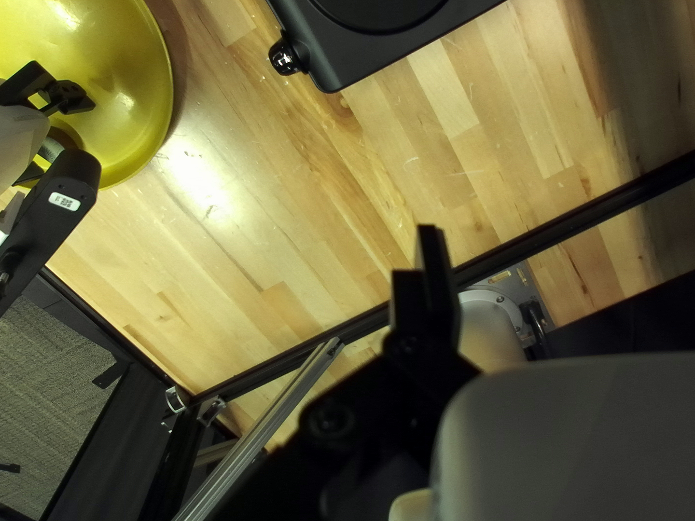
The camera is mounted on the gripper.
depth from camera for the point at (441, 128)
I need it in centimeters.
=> approx. 52.0 centimeters
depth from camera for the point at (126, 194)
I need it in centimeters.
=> approx. 56.2 centimeters
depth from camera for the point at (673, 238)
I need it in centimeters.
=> approx. 59.1 centimeters
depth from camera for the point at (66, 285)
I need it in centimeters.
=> approx. 62.6 centimeters
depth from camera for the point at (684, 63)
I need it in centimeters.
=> approx. 48.5 centimeters
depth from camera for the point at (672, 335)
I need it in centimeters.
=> approx. 61.8 centimeters
